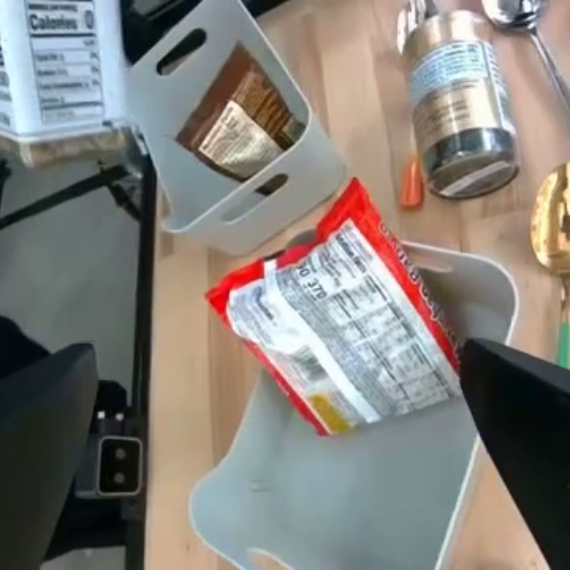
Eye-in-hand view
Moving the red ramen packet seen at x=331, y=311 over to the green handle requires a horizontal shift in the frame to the right.
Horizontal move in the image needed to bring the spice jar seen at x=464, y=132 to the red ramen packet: left.
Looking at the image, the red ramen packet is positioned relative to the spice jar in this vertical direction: down.
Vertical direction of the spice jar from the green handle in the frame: up
